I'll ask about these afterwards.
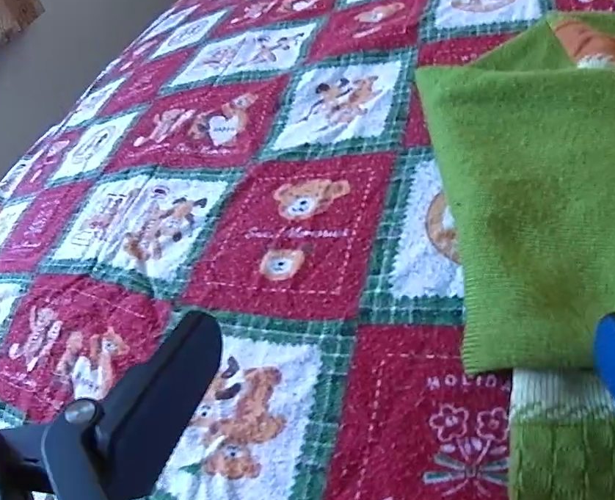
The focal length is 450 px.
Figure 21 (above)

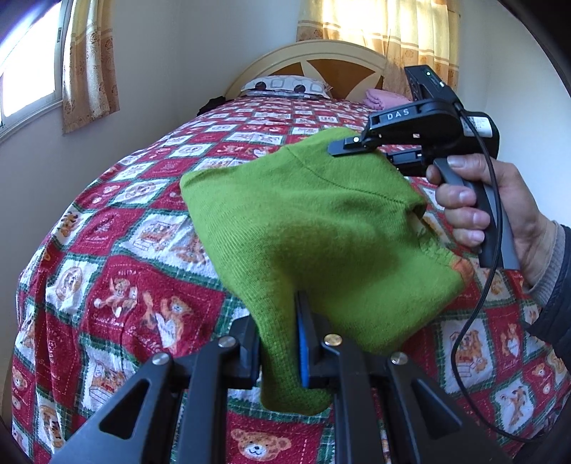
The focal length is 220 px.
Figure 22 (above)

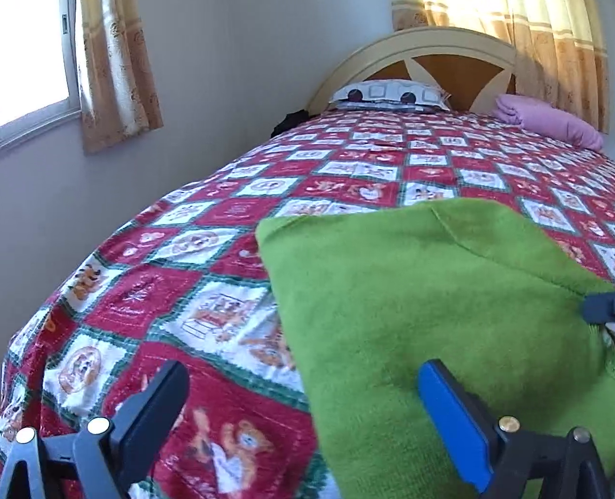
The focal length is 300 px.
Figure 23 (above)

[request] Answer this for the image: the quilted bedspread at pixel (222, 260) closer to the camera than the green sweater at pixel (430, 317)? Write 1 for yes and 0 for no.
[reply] 0
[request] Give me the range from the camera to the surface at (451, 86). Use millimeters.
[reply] About 1402mm
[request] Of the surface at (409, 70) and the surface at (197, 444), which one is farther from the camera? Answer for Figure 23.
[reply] The surface at (409, 70)
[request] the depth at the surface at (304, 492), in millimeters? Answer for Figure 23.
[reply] About 105mm
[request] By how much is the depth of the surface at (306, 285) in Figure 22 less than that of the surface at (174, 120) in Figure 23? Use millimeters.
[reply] 1178mm
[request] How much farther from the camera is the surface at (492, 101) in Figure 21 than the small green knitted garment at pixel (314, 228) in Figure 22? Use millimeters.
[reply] 35mm
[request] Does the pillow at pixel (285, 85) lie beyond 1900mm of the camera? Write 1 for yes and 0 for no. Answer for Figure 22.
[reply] 0
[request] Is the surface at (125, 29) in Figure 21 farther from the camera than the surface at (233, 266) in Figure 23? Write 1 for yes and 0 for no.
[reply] 1
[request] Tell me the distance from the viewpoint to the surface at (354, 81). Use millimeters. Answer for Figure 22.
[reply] About 1324mm
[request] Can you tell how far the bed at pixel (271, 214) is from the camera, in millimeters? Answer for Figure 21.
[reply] About 225mm
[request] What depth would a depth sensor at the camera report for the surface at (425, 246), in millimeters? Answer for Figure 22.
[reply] About 161mm
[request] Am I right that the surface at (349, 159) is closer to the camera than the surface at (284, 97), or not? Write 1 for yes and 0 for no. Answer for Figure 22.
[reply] 1
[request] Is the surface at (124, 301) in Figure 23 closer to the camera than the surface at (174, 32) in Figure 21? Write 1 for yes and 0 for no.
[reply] 1
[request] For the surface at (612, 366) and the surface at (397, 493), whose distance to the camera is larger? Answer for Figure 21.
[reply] The surface at (397, 493)
